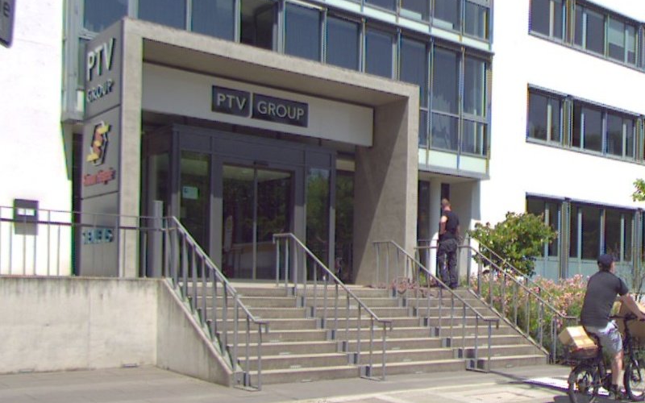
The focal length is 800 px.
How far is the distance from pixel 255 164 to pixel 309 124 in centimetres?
152

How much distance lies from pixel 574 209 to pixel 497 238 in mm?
13428

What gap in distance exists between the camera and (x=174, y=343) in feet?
39.1

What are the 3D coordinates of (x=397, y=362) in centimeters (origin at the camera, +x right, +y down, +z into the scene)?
(112, 233, 1189)

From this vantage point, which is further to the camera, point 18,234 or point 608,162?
point 608,162

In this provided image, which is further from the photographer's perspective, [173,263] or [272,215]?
[272,215]

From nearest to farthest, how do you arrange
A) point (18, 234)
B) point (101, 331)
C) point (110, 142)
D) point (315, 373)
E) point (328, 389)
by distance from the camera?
point (328, 389), point (315, 373), point (101, 331), point (110, 142), point (18, 234)

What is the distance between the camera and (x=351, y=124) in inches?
712

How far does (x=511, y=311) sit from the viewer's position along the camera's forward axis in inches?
585

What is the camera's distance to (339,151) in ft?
62.1

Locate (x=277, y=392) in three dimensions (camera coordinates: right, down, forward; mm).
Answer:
(-541, 2231, 9670)

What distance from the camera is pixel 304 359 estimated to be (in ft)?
37.4

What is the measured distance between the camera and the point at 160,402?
891 cm

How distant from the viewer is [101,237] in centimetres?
1447

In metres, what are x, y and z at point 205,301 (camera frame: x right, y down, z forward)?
(-1.61, 1.35, 11.42)

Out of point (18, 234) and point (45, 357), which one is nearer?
point (45, 357)

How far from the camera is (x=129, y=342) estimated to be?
12224 mm

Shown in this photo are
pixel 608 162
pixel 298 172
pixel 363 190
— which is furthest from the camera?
pixel 608 162

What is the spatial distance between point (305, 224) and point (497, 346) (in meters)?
7.81

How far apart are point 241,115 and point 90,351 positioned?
6.27m

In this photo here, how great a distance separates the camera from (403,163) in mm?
17566

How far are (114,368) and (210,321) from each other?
1.66 m

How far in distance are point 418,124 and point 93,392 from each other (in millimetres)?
10086
